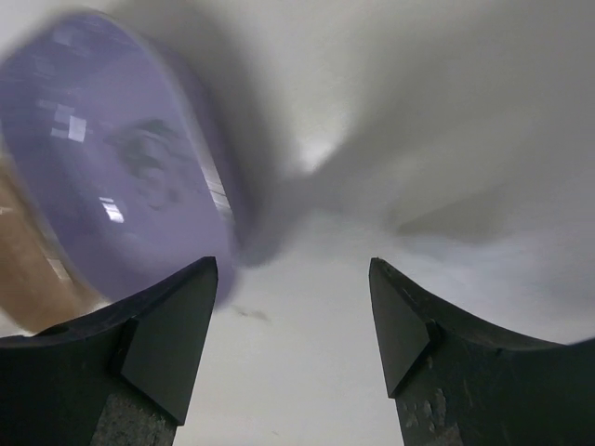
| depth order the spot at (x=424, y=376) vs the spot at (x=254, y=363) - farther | the spot at (x=254, y=363) |
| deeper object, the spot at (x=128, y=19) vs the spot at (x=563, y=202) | the spot at (x=128, y=19) |
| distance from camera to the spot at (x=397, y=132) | 14 centimeters |
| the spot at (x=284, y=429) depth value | 26 centimeters |
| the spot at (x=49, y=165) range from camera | 21 centimeters |
